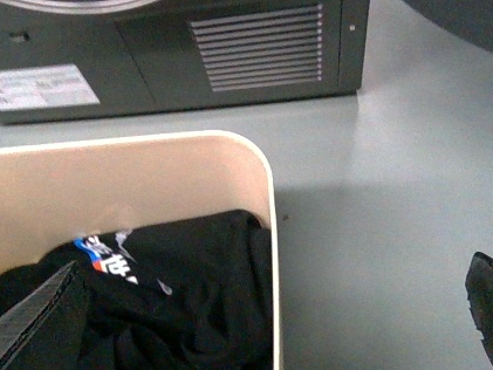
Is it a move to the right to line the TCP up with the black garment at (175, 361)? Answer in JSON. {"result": false}
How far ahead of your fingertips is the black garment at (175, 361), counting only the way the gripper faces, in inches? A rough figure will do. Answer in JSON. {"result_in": 9}
